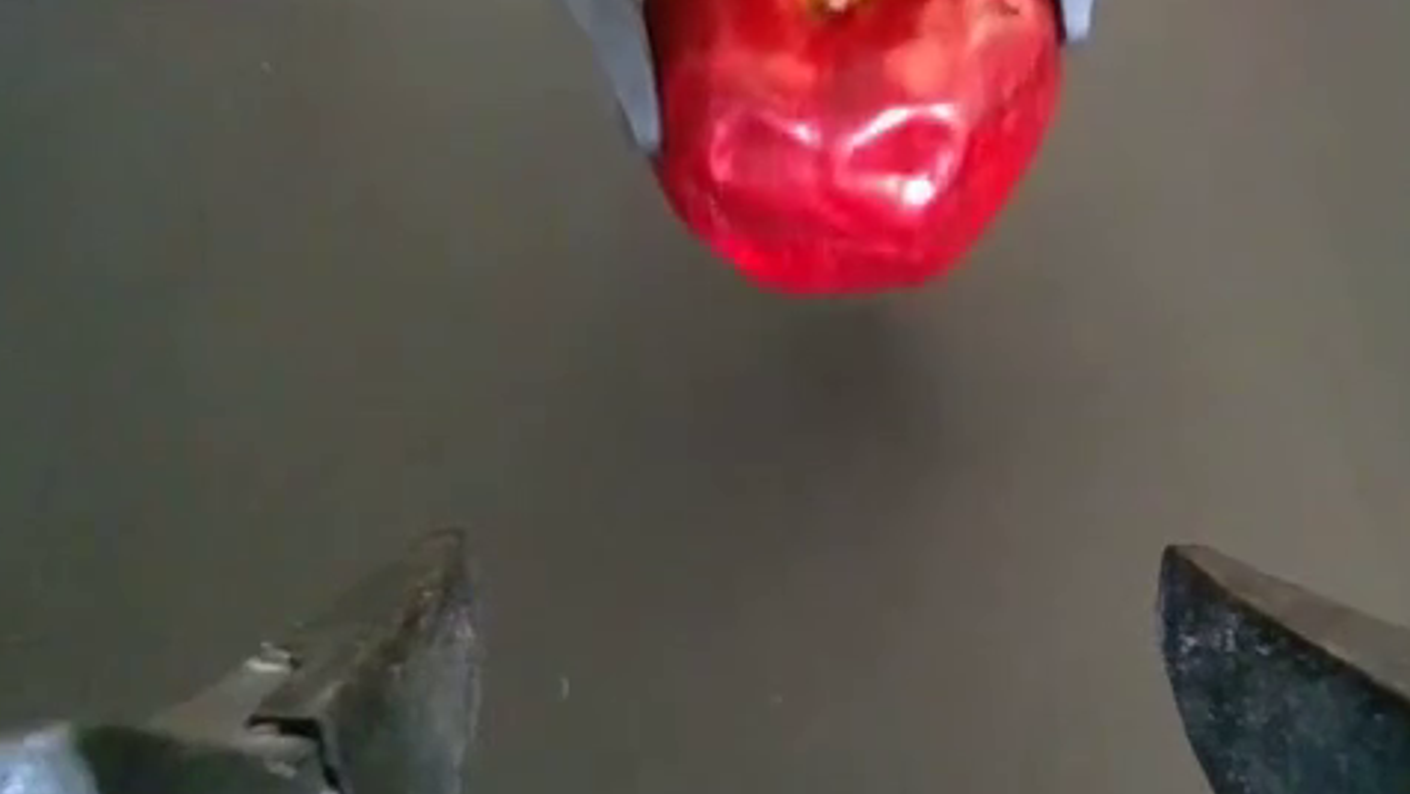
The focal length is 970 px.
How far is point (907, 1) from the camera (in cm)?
15.1
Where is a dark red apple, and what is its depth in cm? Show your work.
Location: (851, 19)
Edges: (662, 94), (1056, 94)
Size in pixels = 1056 − 662 = 394 px
Physical size ≈ 6.8 cm
Distance from the camera = focal length × physical size ÷ size in pixels = 970 × 6.8 ÷ 394 = 16.7 cm
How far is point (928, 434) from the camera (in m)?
0.23
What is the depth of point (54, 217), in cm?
29.9
